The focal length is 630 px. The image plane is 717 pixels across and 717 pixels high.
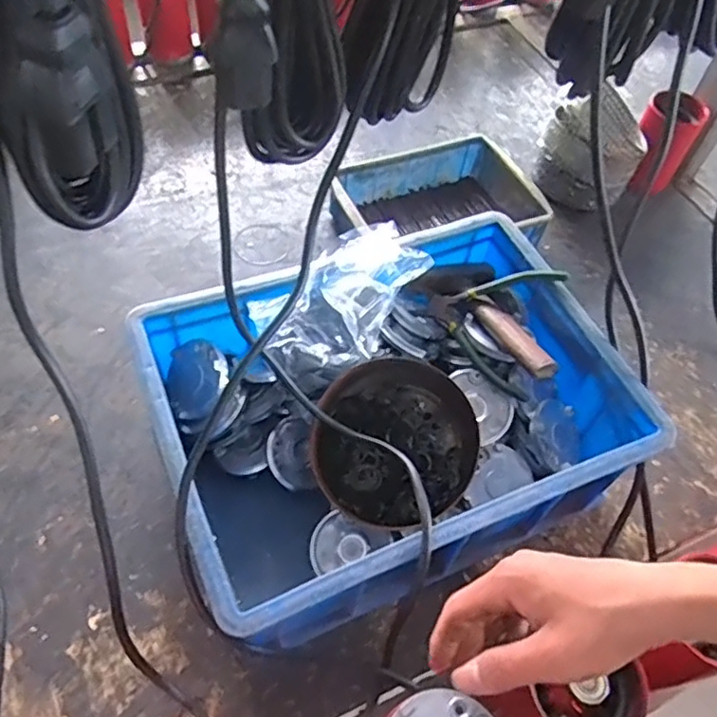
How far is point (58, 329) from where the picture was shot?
70.7 centimetres

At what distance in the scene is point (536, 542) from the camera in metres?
0.622

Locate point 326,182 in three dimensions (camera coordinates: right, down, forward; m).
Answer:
(-0.022, -0.124, 0.445)

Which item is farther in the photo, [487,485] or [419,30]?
[487,485]

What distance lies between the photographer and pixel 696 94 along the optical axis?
0.905 metres

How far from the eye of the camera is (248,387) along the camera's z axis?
1.979 ft

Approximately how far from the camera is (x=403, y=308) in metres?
0.650

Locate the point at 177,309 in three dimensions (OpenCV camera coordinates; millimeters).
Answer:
(-164, -44, 573)

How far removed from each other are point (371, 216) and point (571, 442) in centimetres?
40.6

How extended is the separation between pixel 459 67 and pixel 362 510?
89.3cm

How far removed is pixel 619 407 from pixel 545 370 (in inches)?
3.10

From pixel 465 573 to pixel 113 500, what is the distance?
34.4 centimetres

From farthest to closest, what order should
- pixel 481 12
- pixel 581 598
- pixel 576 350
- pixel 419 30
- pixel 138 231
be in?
pixel 481 12 → pixel 138 231 → pixel 576 350 → pixel 419 30 → pixel 581 598

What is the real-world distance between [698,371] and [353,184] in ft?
1.627

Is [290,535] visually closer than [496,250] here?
Yes

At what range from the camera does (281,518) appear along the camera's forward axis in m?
0.598

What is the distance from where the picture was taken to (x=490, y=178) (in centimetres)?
89.4

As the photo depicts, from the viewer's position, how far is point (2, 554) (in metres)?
0.579

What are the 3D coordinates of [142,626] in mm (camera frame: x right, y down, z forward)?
(-188, 233, 549)

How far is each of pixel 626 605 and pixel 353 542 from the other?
28.2 cm

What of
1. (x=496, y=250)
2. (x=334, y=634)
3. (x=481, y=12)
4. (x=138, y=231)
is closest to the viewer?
(x=334, y=634)

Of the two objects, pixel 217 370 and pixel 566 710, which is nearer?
pixel 566 710

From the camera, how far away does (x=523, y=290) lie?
660 mm
